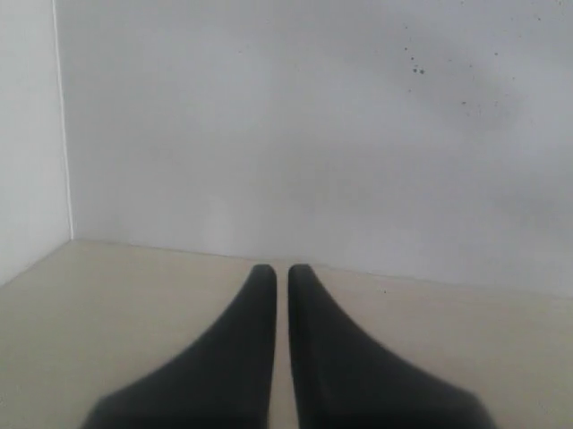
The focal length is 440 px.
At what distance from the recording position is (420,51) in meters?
0.56

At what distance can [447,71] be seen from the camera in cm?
56.9

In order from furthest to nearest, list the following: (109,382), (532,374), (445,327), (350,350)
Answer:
1. (445,327)
2. (532,374)
3. (109,382)
4. (350,350)

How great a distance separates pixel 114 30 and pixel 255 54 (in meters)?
0.19

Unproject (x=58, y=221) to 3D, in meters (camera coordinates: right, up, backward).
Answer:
(-0.348, -0.041, -0.685)

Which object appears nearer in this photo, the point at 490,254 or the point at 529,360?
the point at 529,360

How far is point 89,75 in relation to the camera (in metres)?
0.62

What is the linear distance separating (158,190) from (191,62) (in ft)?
0.65

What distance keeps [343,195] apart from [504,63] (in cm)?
26.6

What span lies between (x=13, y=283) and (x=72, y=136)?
0.720ft

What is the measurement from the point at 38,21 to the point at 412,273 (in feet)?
2.06

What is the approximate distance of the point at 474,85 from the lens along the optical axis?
57.2cm

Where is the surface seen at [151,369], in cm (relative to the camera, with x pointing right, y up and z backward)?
(-14.2, -18.7, -47.5)

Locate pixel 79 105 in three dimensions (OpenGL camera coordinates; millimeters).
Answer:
(-294, 127, -635)

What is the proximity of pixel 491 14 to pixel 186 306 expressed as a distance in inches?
20.99

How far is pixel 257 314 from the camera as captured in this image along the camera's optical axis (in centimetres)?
8.7

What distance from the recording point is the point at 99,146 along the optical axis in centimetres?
65.3

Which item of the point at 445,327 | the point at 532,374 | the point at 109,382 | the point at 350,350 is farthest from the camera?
the point at 445,327

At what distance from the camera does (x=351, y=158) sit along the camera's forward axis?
621mm

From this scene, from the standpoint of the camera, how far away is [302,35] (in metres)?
0.57

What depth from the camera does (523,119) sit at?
22.85 inches

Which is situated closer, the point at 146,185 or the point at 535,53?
the point at 535,53
